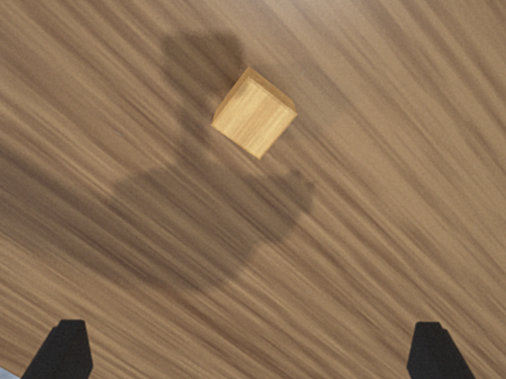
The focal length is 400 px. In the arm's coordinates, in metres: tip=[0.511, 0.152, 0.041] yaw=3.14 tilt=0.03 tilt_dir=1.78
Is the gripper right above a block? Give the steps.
Block: pixel (254, 113)
Spot straight below the gripper: (252, 145)
Error right in the image ≈ 0.001 m
Error up in the image ≈ 0.017 m
Image right, in the arm's axes = (cos(yaw), sin(yaw)) = (cos(3.14), sin(3.14)) = (-1.000, 0.002)
Image up, in the arm's axes = (-sin(yaw), cos(yaw)) = (-0.002, -1.000)
Move = error right × image right + error up × image up = 0.001 × (-1.000, 0.002) + 0.017 × (-0.002, -1.000) = (-0.001, -0.017) m
New position = tip + move = (0.511, 0.152) + (-0.001, -0.017) = (0.510, 0.135) m
Distance to move = √((-0.001)² + (-0.017)²) = 0.017 m
Lined up (within 0.02 m)? 0.017 < 0.02, so yes
